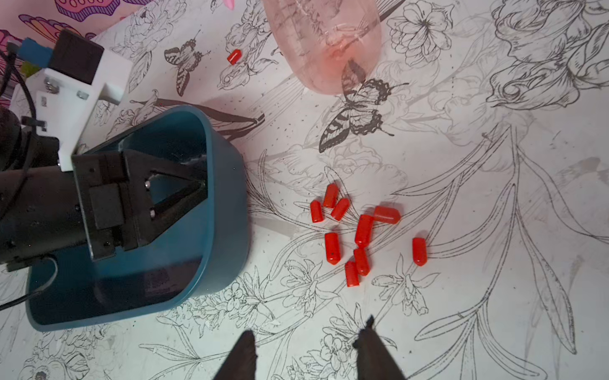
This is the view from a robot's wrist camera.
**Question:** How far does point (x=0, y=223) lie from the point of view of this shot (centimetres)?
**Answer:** Estimated at 16.9 centimetres.

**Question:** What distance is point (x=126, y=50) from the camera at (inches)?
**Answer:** 18.2 inches.

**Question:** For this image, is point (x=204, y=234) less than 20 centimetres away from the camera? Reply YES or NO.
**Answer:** NO

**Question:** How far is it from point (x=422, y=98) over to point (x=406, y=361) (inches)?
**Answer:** I'd say 7.3 inches.

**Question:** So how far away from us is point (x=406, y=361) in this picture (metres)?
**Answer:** Roughly 0.192 metres.

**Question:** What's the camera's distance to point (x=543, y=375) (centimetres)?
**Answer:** About 16.2 centimetres.

